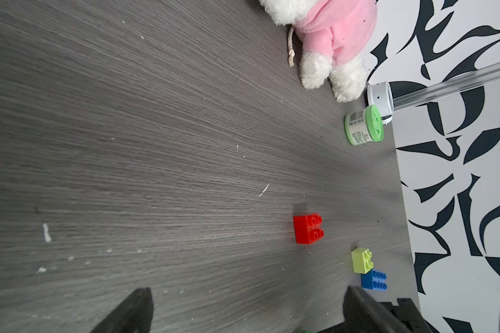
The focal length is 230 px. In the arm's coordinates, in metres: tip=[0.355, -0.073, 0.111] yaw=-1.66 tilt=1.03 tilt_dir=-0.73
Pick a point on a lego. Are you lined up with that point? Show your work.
Lego: at (308, 230)
Going straight down, the gripper lands at: (145, 279)
Offset right in the image ≈ 0.184 m
Offset up in the image ≈ 0.037 m
Image right, in the arm's axes = (cos(yaw), sin(yaw)) = (cos(-1.66), sin(-1.66)) = (-0.089, -0.996)
Image up, in the arm's axes = (-sin(yaw), cos(yaw)) = (0.996, -0.089)
Move = offset right · image right + offset up · image up = 0.184 · (-0.089, -0.996) + 0.037 · (0.996, -0.089) = (0.020, -0.187) m
Target = tip + move = (0.355, -0.073) + (0.020, -0.187) = (0.375, -0.260) m
Length of the move = √(0.020² + (-0.187)²) = 0.188 m
Lined up (within 0.02 m)? 0.188 ≥ 0.02, so no
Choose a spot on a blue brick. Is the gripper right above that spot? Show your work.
Blue brick: at (373, 279)
Going straight down, the gripper lands at: (145, 279)
Offset right in the image ≈ 0.387 m
Offset up in the image ≈ -0.034 m
Image right, in the arm's axes = (cos(yaw), sin(yaw)) = (cos(-1.66), sin(-1.66)) = (-0.089, -0.996)
Image up, in the arm's axes = (-sin(yaw), cos(yaw)) = (0.996, -0.089)
Move = offset right · image right + offset up · image up = 0.387 · (-0.089, -0.996) + (-0.034) · (0.996, -0.089) = (-0.068, -0.382) m
Target = tip + move = (0.355, -0.073) + (-0.068, -0.382) = (0.287, -0.455) m
Length of the move = √((-0.068)² + (-0.382)²) = 0.388 m
Lined up (within 0.02 m)? 0.388 ≥ 0.02, so no
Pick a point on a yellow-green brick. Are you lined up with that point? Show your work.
Yellow-green brick: at (361, 254)
Going straight down, the gripper lands at: (145, 279)
Offset right in the image ≈ 0.351 m
Offset up in the image ≈ 0.005 m
Image right, in the arm's axes = (cos(yaw), sin(yaw)) = (cos(-1.66), sin(-1.66)) = (-0.089, -0.996)
Image up, in the arm's axes = (-sin(yaw), cos(yaw)) = (0.996, -0.089)
Move = offset right · image right + offset up · image up = 0.351 · (-0.089, -0.996) + 0.005 · (0.996, -0.089) = (-0.026, -0.350) m
Target = tip + move = (0.355, -0.073) + (-0.026, -0.350) = (0.329, -0.423) m
Length of the move = √((-0.026)² + (-0.350)²) = 0.351 m
Lined up (within 0.02 m)? 0.351 ≥ 0.02, so no
